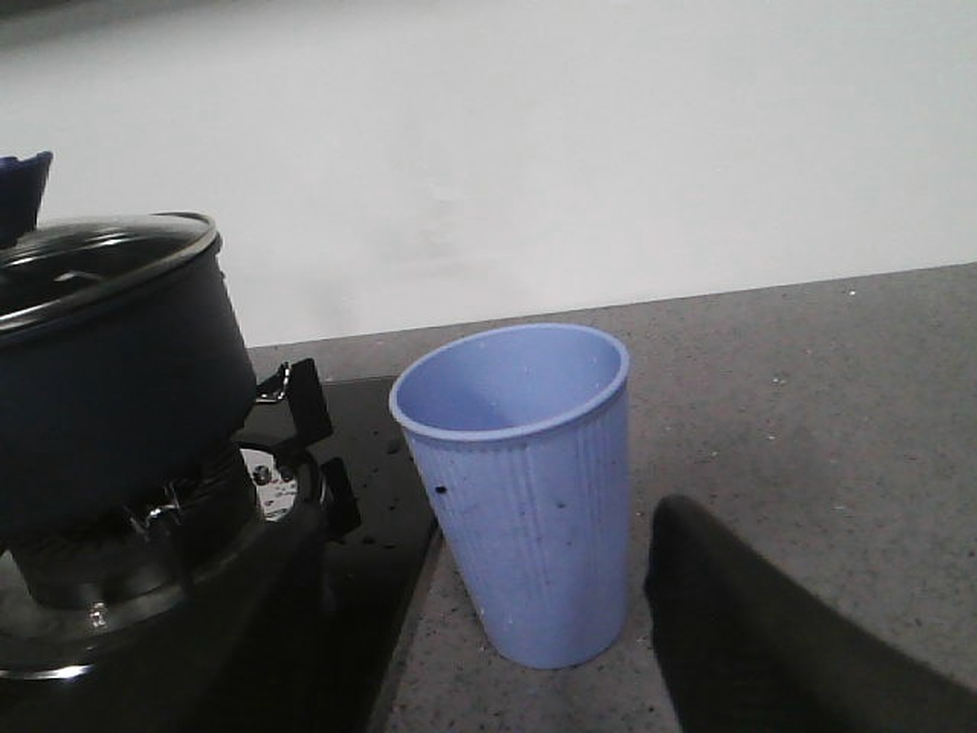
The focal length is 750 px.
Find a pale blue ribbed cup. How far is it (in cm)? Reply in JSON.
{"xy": [525, 490], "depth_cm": 22.8}
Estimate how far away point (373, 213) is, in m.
0.594
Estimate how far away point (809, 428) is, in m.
0.379
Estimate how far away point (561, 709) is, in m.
0.253
